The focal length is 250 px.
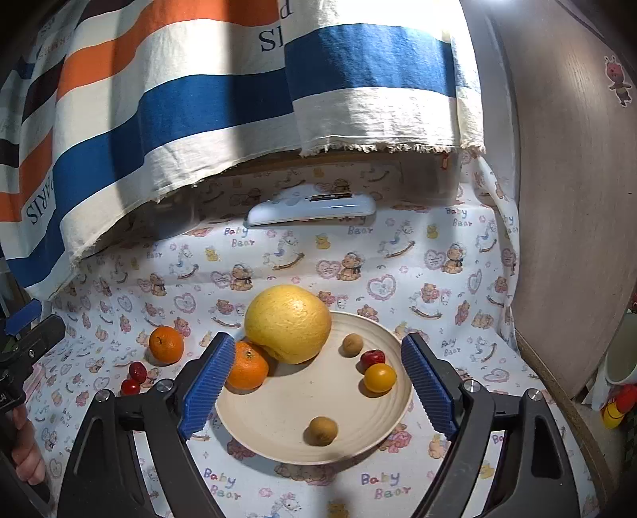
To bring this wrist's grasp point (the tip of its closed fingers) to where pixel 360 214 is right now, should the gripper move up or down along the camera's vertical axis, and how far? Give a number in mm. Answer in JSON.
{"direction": "up", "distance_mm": 93}

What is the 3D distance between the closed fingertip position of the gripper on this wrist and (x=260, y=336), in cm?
11.0

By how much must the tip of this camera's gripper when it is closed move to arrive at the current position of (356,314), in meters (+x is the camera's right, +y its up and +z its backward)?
(0.044, -0.018, -0.161)

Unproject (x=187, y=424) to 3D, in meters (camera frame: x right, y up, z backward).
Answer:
(-0.040, -0.048, -0.056)

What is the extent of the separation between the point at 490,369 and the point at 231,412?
0.296m

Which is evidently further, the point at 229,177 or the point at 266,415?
the point at 229,177

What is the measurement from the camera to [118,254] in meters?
0.276

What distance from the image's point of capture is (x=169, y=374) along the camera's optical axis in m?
0.250

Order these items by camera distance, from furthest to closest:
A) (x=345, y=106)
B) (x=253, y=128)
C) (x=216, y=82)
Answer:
(x=253, y=128) > (x=216, y=82) > (x=345, y=106)

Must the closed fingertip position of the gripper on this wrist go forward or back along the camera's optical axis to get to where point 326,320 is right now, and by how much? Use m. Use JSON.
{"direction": "forward", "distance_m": 0.107}

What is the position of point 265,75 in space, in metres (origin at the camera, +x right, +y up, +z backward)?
(-0.065, 0.236, -0.224)

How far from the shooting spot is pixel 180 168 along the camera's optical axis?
186mm

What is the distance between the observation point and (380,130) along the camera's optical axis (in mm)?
168

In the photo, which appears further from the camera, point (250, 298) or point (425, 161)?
point (250, 298)

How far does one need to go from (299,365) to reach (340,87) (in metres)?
0.270

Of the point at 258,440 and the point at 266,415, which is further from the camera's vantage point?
the point at 266,415

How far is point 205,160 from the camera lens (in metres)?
0.202

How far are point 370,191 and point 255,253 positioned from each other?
187 millimetres

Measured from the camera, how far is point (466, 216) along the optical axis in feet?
0.843

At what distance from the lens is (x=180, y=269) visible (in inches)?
10.95

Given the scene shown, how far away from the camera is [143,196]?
22.3 centimetres

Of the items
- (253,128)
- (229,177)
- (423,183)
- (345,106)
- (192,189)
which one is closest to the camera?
(345,106)

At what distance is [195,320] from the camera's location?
0.312 meters

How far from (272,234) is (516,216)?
0.306m

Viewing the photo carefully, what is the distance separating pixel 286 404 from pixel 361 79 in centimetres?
29.2

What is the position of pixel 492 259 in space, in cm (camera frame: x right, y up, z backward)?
(23.8, 1.2, -27.3)

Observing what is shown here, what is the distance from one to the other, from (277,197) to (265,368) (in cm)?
23.3
